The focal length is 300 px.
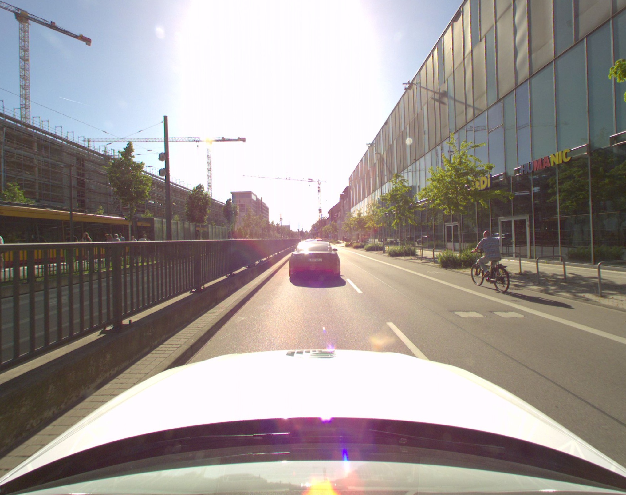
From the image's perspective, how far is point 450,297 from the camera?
7.82 metres

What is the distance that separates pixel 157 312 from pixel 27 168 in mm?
71406

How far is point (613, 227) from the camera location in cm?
2458

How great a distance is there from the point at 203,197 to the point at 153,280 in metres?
21.5

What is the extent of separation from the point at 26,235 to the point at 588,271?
24.9 m

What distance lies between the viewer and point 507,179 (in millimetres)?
16771

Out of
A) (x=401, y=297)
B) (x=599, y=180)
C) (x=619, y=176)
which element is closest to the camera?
(x=401, y=297)

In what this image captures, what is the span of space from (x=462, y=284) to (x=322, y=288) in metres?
4.70

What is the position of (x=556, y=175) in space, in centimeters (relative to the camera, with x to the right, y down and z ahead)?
(1344, -393, 1662)

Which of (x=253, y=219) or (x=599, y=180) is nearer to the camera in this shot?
(x=599, y=180)

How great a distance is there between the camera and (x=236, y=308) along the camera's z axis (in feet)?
20.8

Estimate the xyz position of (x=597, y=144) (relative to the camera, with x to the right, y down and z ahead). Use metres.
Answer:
(10.94, -3.92, 11.60)

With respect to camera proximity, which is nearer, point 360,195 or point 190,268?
point 190,268

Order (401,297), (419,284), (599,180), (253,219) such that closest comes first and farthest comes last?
(401,297)
(419,284)
(599,180)
(253,219)

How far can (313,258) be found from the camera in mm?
10617

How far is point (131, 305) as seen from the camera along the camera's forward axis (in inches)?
144

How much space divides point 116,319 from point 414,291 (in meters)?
7.38

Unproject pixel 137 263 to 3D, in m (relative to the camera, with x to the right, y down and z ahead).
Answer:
(-2.30, 0.21, 3.87)

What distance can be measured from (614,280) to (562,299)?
360 cm

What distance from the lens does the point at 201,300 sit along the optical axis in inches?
220

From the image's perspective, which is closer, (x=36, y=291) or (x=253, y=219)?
(x=36, y=291)

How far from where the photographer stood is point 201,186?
24.8 meters

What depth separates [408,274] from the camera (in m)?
12.5
